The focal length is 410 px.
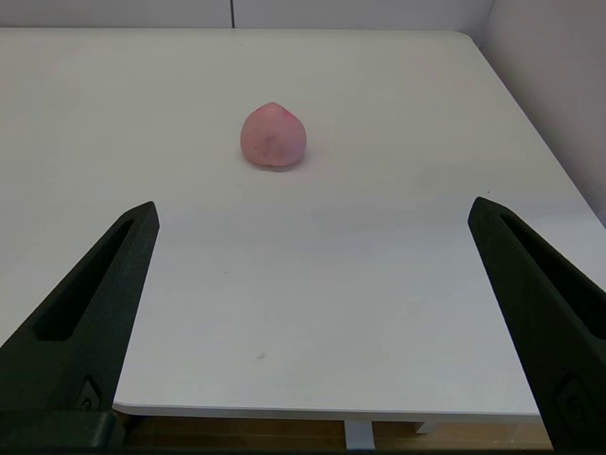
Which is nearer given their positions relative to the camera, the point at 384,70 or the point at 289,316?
the point at 289,316

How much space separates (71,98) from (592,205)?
22.52 inches

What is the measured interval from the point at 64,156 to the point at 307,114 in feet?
0.853

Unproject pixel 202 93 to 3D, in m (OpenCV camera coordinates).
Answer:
(-0.123, -0.163, 0.488)

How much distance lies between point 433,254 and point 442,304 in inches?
1.81

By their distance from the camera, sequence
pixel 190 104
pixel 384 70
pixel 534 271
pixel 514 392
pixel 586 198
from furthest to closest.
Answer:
pixel 384 70
pixel 190 104
pixel 586 198
pixel 514 392
pixel 534 271

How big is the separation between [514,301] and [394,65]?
0.509 metres

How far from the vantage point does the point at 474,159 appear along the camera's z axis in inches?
16.12

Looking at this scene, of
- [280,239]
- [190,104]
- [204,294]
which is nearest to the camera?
[204,294]

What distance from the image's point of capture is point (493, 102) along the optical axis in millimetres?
489

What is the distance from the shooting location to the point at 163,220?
1.103 ft

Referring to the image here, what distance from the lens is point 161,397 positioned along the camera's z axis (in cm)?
23.5

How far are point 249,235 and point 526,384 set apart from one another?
8.32 inches

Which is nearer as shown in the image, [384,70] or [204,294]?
[204,294]

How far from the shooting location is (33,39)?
0.596m

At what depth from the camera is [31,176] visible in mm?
372

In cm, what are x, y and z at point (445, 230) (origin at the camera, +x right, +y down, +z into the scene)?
(11.5, 0.3, 33.9)

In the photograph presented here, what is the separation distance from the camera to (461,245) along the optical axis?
0.329 m

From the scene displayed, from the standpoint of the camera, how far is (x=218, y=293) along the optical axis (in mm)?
288

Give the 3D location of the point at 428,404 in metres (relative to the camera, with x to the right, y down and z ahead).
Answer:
(0.072, 0.102, 0.240)

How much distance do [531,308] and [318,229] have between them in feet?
0.804

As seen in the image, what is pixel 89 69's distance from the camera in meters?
0.528

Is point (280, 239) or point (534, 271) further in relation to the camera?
point (280, 239)
